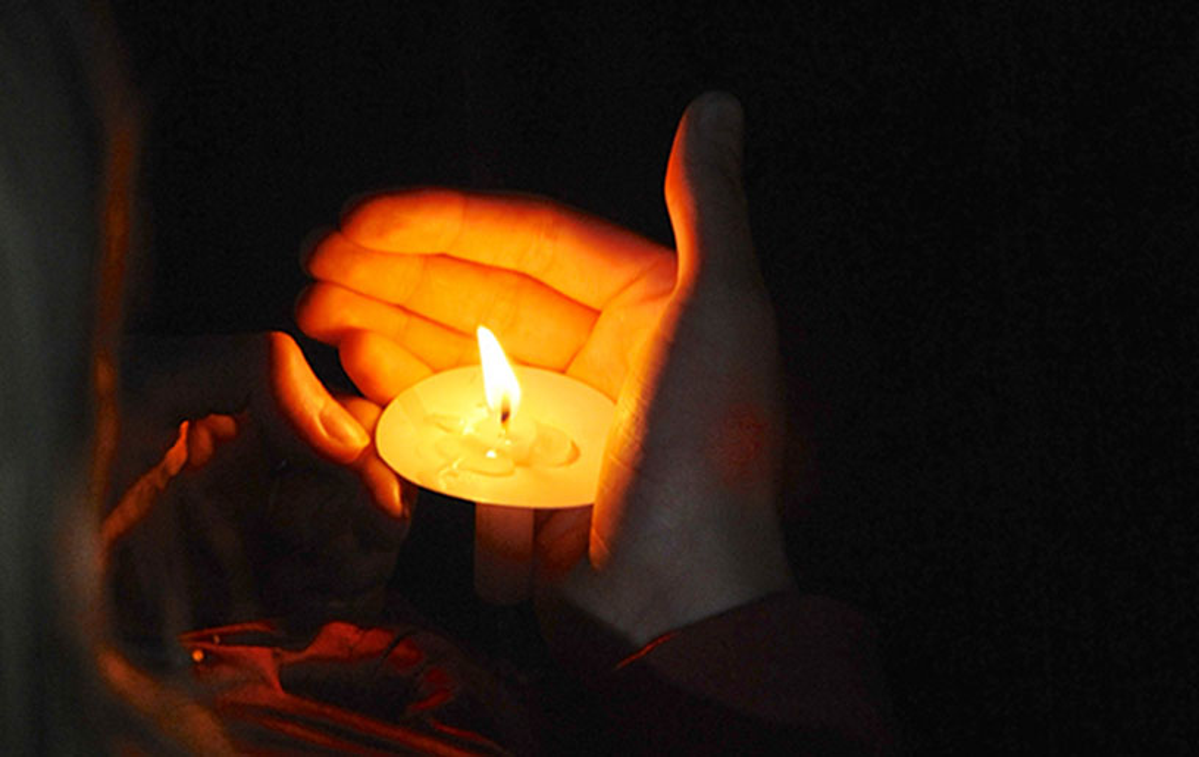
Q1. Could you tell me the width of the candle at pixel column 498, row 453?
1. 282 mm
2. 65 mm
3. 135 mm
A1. 2. 65 mm

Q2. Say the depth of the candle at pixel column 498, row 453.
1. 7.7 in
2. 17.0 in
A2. 2. 17.0 in

